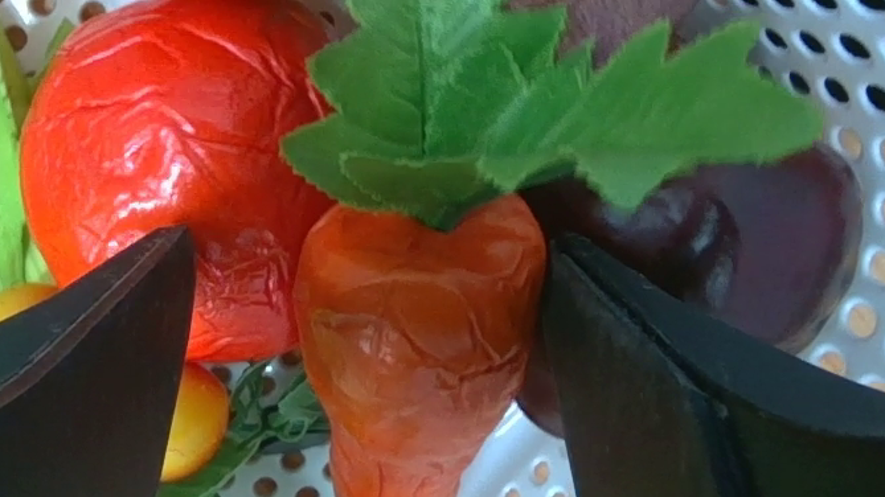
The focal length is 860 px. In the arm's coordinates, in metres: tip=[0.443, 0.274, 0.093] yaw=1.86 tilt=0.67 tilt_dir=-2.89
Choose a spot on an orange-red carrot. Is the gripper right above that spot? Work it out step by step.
Orange-red carrot: at (416, 298)
Where the gripper would land: (363, 245)
Offset right in the picture: about 0.007 m
Offset up in the picture: about 0.002 m
Picture right, in the arm's axes = (cos(yaw), sin(yaw)) = (cos(1.86), sin(1.86)) = (-0.285, 0.958)
Picture up, in the arm's axes = (-sin(yaw), cos(yaw)) = (-0.958, -0.285)
Move = offset right * picture right + offset up * picture up = 0.007 * (-0.285, 0.958) + 0.002 * (-0.958, -0.285) = (-0.004, 0.006) m
Target = tip + move = (0.443, 0.274) + (-0.004, 0.006) = (0.439, 0.280) m
Distance to move = sqrt((-0.004)^2 + 0.006^2) = 0.007 m
Lined up (within 0.02 m)? 0.007 < 0.02, so yes
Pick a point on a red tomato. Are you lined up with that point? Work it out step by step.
Red tomato: at (175, 93)
Where the gripper would land: (363, 245)
Offset right in the picture: about -0.033 m
Offset up in the picture: about 0.026 m
Picture right, in the arm's axes = (cos(yaw), sin(yaw)) = (cos(1.86), sin(1.86)) = (-0.285, 0.958)
Picture up, in the arm's axes = (-sin(yaw), cos(yaw)) = (-0.958, -0.285)
Move = offset right * picture right + offset up * picture up = -0.033 * (-0.285, 0.958) + 0.026 * (-0.958, -0.285) = (-0.016, -0.039) m
Target = tip + move = (0.443, 0.274) + (-0.016, -0.039) = (0.427, 0.235) m
Distance to move = sqrt((-0.016)^2 + (-0.039)^2) = 0.042 m
Lined up (within 0.02 m)? 0.042 >= 0.02, so no
